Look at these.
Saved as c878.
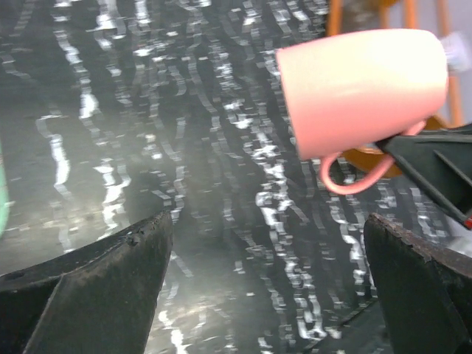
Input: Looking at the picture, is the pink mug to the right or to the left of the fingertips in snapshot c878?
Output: Right.
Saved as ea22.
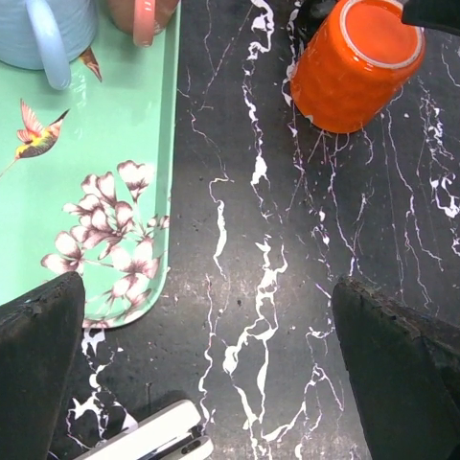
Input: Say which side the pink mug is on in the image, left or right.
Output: Left.
